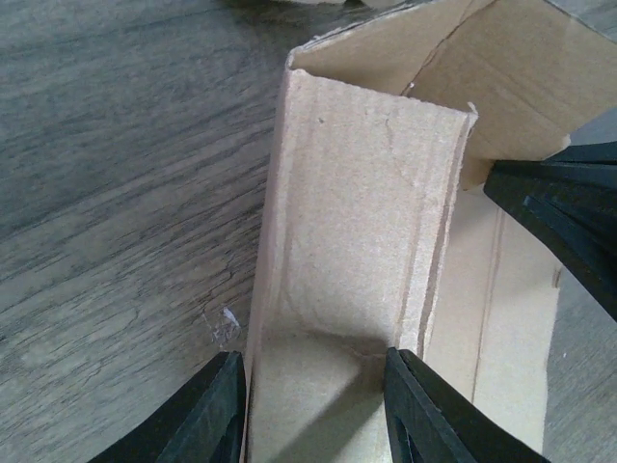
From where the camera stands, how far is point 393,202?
89 millimetres

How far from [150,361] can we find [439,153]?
15.2 cm

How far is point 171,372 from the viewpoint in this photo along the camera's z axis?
173 millimetres

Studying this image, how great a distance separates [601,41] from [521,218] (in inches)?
2.50

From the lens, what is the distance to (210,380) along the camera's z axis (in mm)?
74

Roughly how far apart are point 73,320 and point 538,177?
0.192 m

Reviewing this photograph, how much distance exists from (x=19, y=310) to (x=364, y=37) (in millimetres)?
168

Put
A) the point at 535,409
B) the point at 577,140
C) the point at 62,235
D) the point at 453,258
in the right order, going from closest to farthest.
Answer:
the point at 62,235 < the point at 453,258 < the point at 535,409 < the point at 577,140

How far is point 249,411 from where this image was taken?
87 millimetres

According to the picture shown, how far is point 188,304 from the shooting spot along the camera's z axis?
0.177 m

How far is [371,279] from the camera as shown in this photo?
0.091 meters

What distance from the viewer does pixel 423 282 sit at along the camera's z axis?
94mm

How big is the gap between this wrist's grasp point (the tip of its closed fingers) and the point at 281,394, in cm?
1.1

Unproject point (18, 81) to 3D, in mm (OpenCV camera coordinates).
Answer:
(-123, -64, 157)

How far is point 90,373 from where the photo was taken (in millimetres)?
162

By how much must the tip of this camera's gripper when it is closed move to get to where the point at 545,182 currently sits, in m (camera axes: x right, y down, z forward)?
(0.078, -0.052, 0.032)

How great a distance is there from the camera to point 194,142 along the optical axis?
0.180 m

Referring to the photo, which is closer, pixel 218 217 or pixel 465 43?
pixel 465 43

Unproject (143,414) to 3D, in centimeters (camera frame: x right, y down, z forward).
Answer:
(-7.6, 8.1, 16.9)

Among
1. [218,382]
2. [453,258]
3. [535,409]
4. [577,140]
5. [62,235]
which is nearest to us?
[218,382]

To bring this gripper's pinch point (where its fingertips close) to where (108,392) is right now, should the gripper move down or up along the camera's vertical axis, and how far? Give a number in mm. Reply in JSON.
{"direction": "down", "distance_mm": 34}

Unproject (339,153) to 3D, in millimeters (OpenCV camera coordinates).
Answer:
(6, -18, 86)

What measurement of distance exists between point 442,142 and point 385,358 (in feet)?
0.179

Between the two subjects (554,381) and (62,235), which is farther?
(554,381)

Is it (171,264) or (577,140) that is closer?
(171,264)

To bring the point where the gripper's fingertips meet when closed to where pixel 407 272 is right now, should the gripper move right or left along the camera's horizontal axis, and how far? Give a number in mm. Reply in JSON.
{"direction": "right", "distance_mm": 23}

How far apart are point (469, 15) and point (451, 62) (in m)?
0.013
